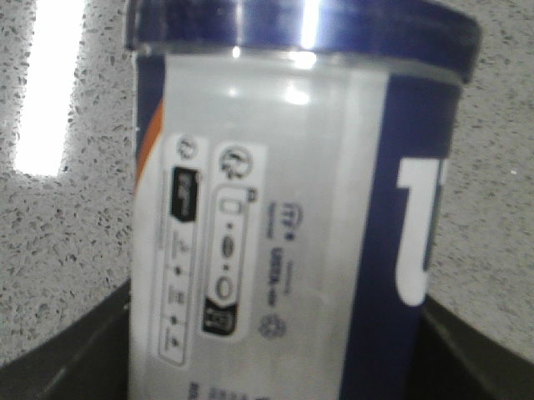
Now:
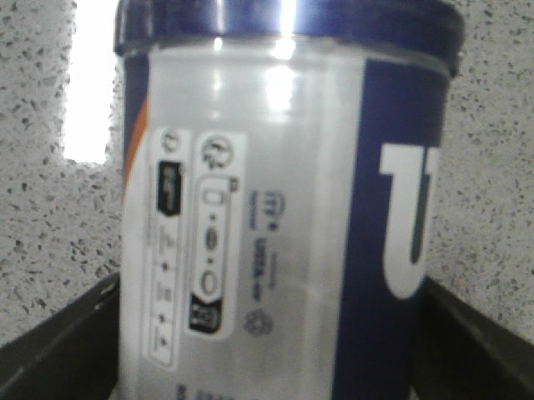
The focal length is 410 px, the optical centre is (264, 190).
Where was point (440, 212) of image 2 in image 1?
hidden
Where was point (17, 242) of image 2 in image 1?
[59, 209]
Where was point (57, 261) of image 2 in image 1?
[87, 225]
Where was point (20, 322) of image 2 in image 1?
[56, 272]
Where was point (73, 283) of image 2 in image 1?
[98, 242]
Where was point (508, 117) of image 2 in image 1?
hidden
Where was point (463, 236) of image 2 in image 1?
hidden
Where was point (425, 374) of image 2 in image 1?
on the gripper
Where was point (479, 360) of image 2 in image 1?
on the gripper
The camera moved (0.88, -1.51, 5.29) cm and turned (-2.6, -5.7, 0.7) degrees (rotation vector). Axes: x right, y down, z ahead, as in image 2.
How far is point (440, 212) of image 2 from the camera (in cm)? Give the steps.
In image 1: hidden, so can't triangulate
Estimated depth ≈ 15.8 cm
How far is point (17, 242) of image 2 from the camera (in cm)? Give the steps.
In image 1: (59, 209)
Lens distortion: small
With the camera's turn undone = (59, 209) rotated by (2.6, 5.7, -0.7) degrees = (108, 192)
Shift in x = 108 − 17 = 91 px
Pixels from centre = 108 − 264 = -156 px
Depth = (focal length × move right − pixels from centre × move ahead) / shift = (410 × 0.88 − (-156) × 5.29) / 91 = (360.8 − (-825.24)) / 91 = 1186.04 / 91 = 13.0 cm
